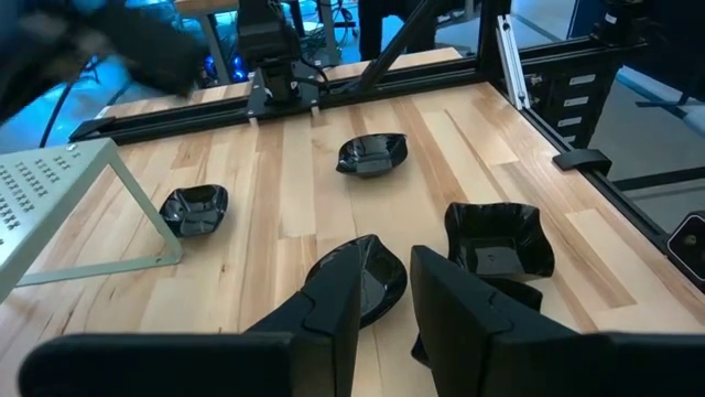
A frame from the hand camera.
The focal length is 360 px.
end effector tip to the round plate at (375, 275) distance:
222 millimeters
